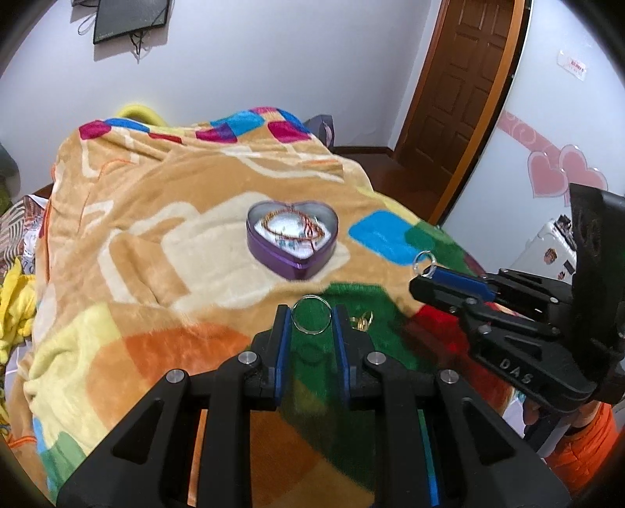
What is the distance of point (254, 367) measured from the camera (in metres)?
0.07

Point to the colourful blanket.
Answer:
(156, 235)

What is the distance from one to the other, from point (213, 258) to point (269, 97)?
1.38 m

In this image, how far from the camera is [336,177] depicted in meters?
0.49

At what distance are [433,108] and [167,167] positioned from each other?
1986 mm

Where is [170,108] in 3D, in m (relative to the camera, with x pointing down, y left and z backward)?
(-0.777, 0.775, -0.960)

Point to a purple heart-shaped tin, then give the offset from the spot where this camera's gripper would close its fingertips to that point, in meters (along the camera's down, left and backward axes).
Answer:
(274, 254), offset (-0.033, 0.037, -0.095)

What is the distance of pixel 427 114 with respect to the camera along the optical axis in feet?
5.16

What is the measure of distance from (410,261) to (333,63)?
5.118 ft

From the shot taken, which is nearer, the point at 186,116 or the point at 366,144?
the point at 186,116

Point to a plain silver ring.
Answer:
(311, 332)

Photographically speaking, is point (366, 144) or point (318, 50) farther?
point (366, 144)

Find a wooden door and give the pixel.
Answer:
(461, 98)

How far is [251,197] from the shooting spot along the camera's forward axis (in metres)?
0.30

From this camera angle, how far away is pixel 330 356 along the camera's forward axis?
176 millimetres

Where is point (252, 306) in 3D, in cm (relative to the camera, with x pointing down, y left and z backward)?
(4.6, 5.1, -19.7)

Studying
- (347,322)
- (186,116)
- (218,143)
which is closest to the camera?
(347,322)

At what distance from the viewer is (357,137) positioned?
1831 mm

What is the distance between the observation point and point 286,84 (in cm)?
121.3

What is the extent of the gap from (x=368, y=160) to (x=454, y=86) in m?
1.01

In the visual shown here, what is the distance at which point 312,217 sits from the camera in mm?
276
